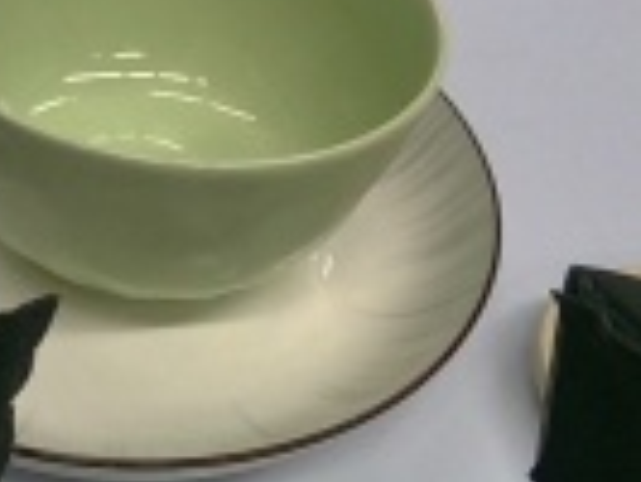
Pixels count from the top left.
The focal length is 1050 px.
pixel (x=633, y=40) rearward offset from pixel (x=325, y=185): 7.4 in
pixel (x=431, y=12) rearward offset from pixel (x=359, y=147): 1.7 in
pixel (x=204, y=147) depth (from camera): 11.7 in
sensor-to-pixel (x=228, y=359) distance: 9.6 in
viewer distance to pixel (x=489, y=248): 9.9 in
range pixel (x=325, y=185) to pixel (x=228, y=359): 2.3 in
